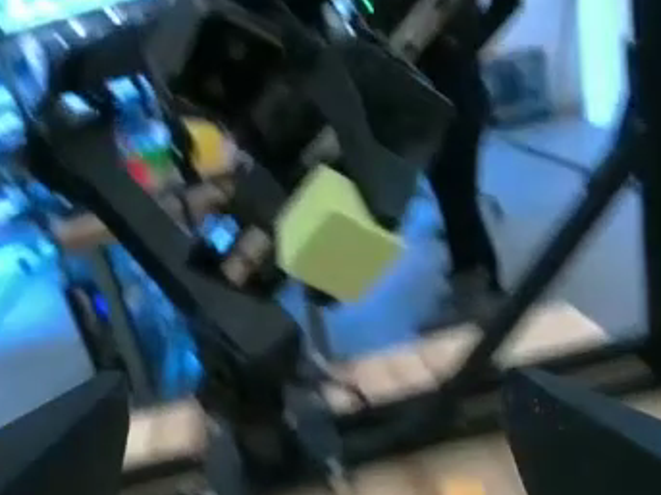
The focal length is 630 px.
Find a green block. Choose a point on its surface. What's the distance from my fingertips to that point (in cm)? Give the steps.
Where the fingertips would meet: pixel (314, 398), depth: about 11.0 cm
Green block: pixel (338, 253), depth: about 20.9 cm
Forward = object depth - fingertip depth = 20.9 - 11.0 = 9.9 cm
Right of the fingertips: about 1.7 cm
Down from the fingertips: about -3.1 cm
Total distance = sqrt(forward^2 + right^2 + down^2) = sqrt(9.9^2 + 1.7^2 + (-3.1)^2) = 10.5 cm
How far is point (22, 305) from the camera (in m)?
3.99
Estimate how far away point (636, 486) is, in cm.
7.3
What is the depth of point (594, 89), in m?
4.44
